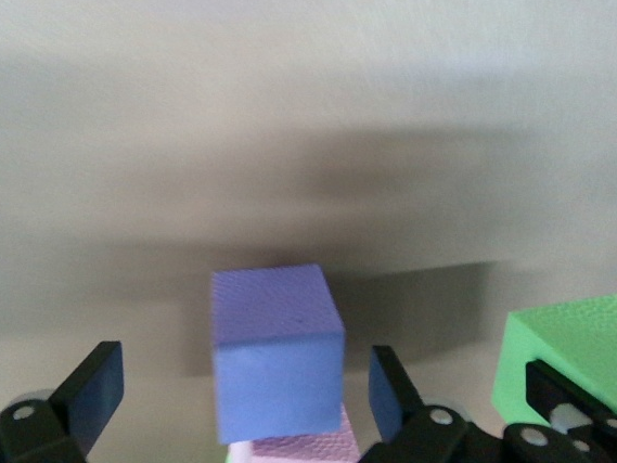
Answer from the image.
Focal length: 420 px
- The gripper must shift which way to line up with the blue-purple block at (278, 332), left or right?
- Right
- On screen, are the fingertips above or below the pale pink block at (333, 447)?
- Above
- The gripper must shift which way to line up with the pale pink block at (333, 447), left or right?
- Right
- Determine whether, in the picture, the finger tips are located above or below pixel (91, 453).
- Above
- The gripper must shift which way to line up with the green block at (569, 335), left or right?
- Right
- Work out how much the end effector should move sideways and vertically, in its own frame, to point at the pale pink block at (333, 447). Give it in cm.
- Right 4.1 cm; down 6.3 cm
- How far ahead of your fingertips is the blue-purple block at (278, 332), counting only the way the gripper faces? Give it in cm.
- 1.2 cm
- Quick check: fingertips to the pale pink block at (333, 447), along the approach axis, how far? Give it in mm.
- 41 mm
